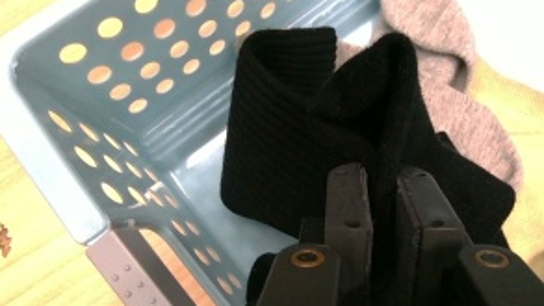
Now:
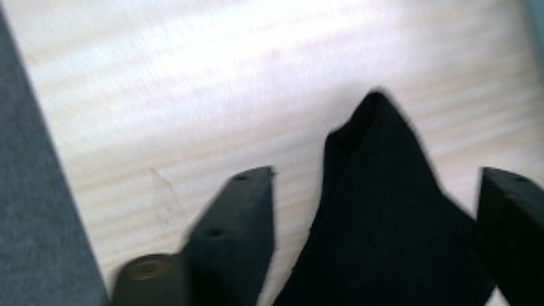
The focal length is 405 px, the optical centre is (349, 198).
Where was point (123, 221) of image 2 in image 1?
out of view
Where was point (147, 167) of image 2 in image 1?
out of view
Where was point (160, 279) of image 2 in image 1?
on the gripper
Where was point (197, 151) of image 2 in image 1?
out of view
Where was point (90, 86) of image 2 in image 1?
out of view
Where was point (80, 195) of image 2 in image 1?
out of view
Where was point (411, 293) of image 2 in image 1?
out of view
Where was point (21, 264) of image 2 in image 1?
out of view
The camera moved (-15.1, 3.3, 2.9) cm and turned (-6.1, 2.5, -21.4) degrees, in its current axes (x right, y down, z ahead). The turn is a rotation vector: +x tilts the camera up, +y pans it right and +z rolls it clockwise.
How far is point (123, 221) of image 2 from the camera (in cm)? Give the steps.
In image 1: out of view, so can't triangulate
Depth by eye ≈ 14.9 cm
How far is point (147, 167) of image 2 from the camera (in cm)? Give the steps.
In image 1: out of view, so can't triangulate
Depth by eye ≈ 14.9 cm
